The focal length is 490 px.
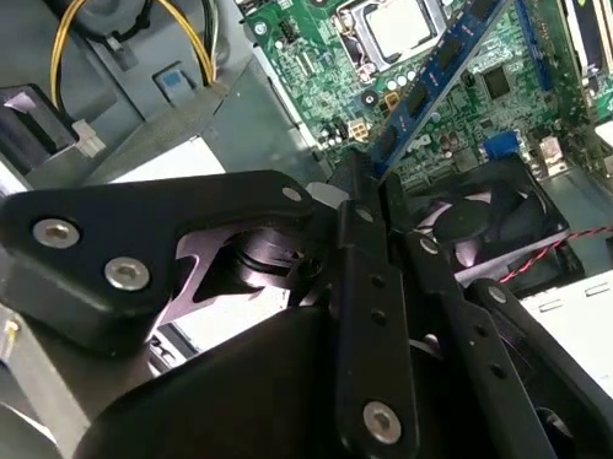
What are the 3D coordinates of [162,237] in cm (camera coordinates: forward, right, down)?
(8.4, -2.4, 0.1)

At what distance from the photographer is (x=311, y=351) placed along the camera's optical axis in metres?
0.08

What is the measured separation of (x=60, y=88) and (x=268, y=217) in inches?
9.46

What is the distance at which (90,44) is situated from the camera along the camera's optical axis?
341 mm

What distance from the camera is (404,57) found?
31.6 centimetres

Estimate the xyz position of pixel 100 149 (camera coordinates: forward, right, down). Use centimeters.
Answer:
(28.9, -12.1, -4.7)

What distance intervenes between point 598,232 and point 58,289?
9.93 inches

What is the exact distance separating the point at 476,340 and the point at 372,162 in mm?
85

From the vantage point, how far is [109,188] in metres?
0.09

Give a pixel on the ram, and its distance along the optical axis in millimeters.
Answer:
[455, 43], 149 millimeters

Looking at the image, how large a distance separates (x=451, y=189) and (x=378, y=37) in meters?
0.11

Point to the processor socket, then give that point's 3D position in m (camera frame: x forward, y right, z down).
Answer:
[401, 25], at (0.305, 0.061, -0.131)

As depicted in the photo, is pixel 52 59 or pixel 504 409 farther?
pixel 52 59

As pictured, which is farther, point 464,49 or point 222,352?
point 464,49

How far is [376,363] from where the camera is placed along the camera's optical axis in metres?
0.07

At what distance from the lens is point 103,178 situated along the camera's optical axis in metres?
0.24

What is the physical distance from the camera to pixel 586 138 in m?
0.28

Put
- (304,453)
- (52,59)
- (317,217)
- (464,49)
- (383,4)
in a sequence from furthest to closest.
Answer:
(383,4) → (52,59) → (464,49) → (317,217) → (304,453)

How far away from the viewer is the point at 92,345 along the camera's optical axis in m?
0.07
